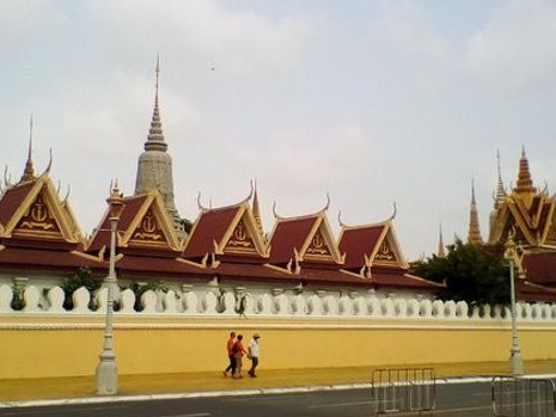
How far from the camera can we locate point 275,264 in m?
37.0

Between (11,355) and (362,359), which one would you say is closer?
(11,355)

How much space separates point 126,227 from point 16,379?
35.2 feet

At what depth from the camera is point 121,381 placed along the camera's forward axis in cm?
2303

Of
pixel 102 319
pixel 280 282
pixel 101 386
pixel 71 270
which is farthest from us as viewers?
pixel 280 282

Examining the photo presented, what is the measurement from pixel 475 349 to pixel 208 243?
12.4 meters

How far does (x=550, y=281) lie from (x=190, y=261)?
2453cm

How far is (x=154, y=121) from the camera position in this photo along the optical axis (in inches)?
2515

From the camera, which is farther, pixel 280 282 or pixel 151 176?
pixel 151 176

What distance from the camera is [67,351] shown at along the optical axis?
23805 mm

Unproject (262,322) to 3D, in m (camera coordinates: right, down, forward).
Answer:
(-0.53, 3.93, 27.87)

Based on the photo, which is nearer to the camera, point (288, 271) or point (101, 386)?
point (101, 386)

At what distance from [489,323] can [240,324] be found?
43.3ft

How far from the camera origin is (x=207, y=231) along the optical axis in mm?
36085

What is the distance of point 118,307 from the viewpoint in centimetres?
2539

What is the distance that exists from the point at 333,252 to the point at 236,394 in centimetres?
1736

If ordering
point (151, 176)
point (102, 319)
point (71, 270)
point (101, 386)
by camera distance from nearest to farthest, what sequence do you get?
point (101, 386)
point (102, 319)
point (71, 270)
point (151, 176)

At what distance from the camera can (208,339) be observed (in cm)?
2660

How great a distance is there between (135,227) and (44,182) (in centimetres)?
405

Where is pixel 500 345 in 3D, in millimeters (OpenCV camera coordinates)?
(9885, 6120, 35328)

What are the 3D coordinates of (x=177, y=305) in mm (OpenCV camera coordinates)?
(-3248, 3146, 26316)

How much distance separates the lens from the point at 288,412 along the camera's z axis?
53.4 feet

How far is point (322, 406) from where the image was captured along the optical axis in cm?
1756
